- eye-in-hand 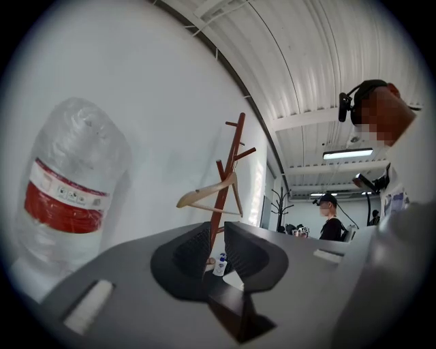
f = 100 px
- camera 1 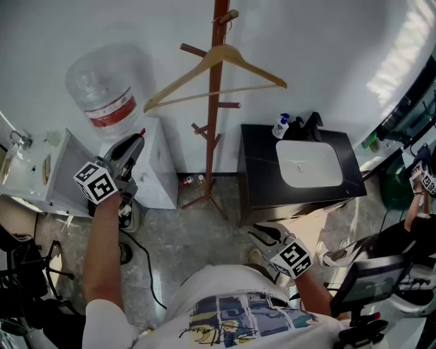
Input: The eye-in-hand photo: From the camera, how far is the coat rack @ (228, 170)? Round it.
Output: 0.4 metres from the camera.
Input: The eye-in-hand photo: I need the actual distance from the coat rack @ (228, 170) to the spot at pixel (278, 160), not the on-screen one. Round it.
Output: ~2.6 metres
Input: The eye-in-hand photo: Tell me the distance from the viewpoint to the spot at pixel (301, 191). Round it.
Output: It's 3.8 metres away.
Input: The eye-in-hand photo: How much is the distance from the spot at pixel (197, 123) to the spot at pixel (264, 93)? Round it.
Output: Somewhere around 1.3 metres.
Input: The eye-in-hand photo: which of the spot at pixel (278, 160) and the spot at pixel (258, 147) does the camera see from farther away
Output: The spot at pixel (278, 160), by depth.
